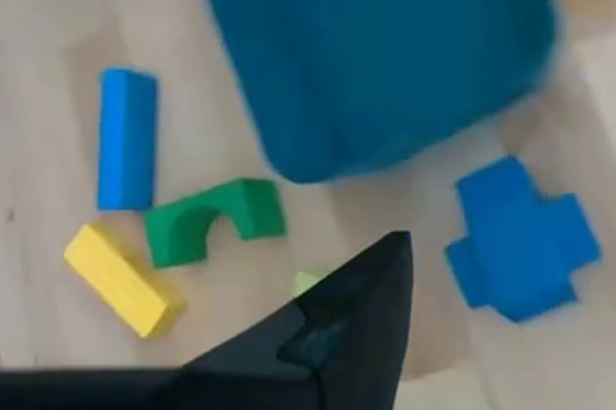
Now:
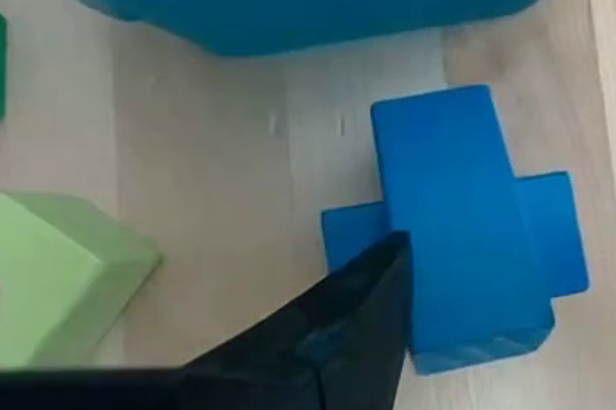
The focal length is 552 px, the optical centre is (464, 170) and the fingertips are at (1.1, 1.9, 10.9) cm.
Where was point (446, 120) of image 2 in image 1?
[497, 183]
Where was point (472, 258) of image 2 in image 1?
[515, 259]
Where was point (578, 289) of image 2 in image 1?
[590, 260]
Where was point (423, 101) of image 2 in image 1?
[483, 175]
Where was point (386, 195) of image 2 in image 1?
[470, 233]
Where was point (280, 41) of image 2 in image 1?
[401, 158]
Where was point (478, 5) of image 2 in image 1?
[503, 101]
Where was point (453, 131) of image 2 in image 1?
[502, 189]
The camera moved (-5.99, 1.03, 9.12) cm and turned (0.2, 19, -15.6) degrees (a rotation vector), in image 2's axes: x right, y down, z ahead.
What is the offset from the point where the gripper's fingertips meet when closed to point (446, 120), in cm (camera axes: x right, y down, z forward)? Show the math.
In image 1: (497, 183)
Lens distortion: small
Without the rotation = (497, 183) rotated by (-0.2, -19, 15.6) degrees = (307, 169)
Parallax in x = 307 - 446 = -139 px
Pixels from centre = 307 - 464 = -157 px
Depth = (focal length * move right - pixels from centre * move ahead) / parallax = (552 * (-5.99) - (-157) * 9.12) / (-139) = (-3306.48 - (-1431.84)) / (-139) = -1874.64 / (-139) = 13.5 cm
Right of the camera = (x - centre x) * depth / focal length = (446 - 464) * 13.5 / 552 = -0.4 cm
Down from the camera = (y - centre y) * depth / focal length = (120 - 170) * 13.5 / 552 = -1.2 cm
From the fingertips = (right, down, depth) - fingertips = (-0.4, -1.2, 13.5) - (1.1, 1.9, 10.9) = (-1.5, -3.1, 2.6) cm
Between the fingers? no
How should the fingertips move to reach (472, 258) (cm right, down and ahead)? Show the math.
In image 1: (515, 259)
Lens distortion: small
Without the rotation = (515, 259) rotated by (-0.2, -19, 15.6) degrees = (304, 249)
Parallax in x = 304 - 472 = -168 px
Pixels from centre = 304 - 464 = -160 px
Depth = (focal length * move right - pixels from centre * move ahead) / parallax = (552 * (-5.99) - (-160) * 9.12) / (-168) = (-3306.48 - (-1459.2)) / (-168) = -1847.28 / (-168) = 11.0 cm
Right of the camera = (x - centre x) * depth / focal length = (472 - 464) * 11.0 / 552 = 0.2 cm
Down from the camera = (y - centre y) * depth / focal length = (258 - 170) * 11.0 / 552 = 1.8 cm
From the fingertips = (right, down, depth) - fingertips = (0.2, 1.8, 11.0) - (1.1, 1.9, 10.9) = (-0.9, -0.1, 0.1) cm
Between the fingers? yes
